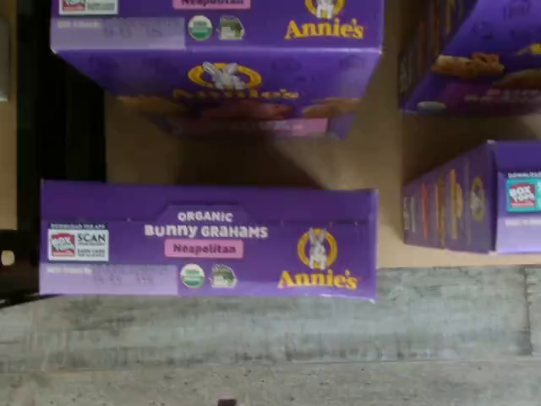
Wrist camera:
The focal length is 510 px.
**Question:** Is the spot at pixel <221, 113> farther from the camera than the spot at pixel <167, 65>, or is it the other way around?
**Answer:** spot at pixel <221, 113>

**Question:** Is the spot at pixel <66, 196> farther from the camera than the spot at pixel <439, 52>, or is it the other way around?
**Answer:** spot at pixel <439, 52>

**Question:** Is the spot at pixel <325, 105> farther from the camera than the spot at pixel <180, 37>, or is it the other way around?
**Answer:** spot at pixel <325, 105>

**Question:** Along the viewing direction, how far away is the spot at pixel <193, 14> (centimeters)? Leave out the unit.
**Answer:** 20.7

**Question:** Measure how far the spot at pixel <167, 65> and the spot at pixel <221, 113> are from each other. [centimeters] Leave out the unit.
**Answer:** 8.4

